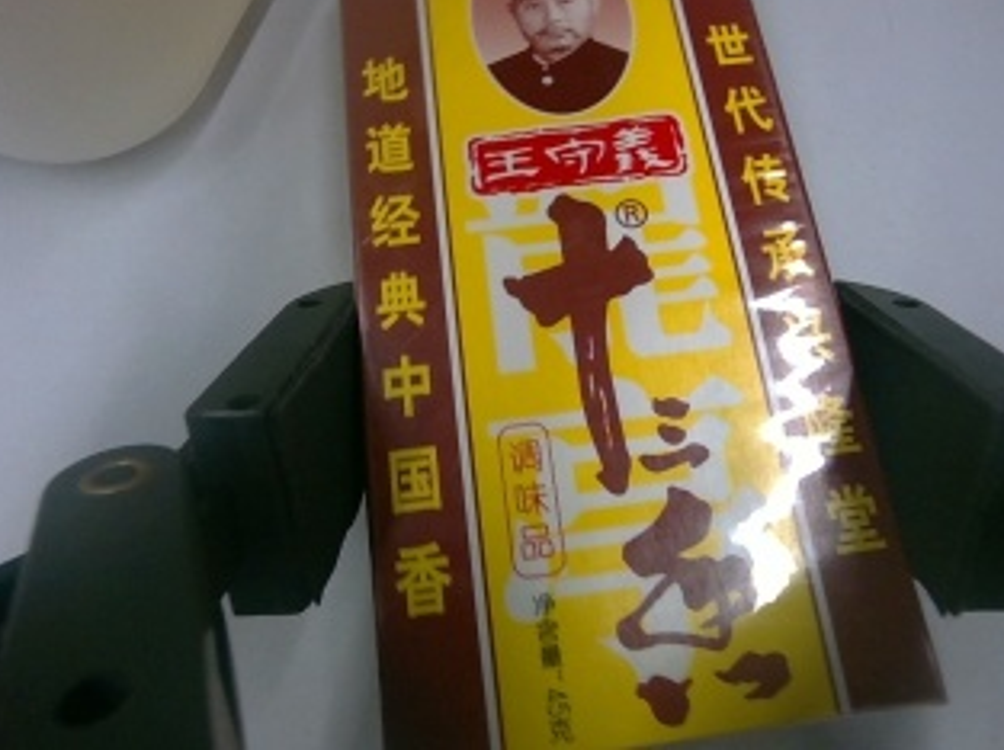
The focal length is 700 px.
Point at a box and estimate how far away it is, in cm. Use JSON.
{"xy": [646, 591], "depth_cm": 6.9}
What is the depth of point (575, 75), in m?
0.09
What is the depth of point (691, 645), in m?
0.07
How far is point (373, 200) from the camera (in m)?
0.08
